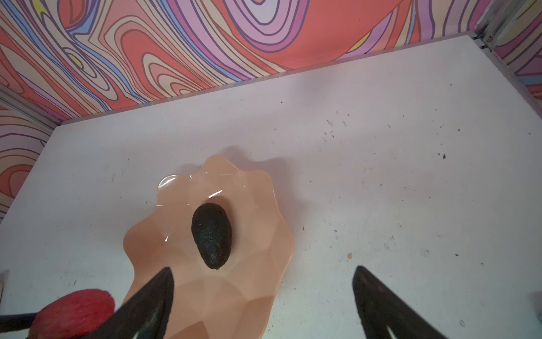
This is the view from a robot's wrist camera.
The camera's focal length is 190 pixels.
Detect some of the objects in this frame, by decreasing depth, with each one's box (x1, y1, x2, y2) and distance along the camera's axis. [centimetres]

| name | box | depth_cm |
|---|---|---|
| dark avocado | [191, 203, 232, 270] | 28.2 |
| peach scalloped bowl | [124, 155, 293, 339] | 26.3 |

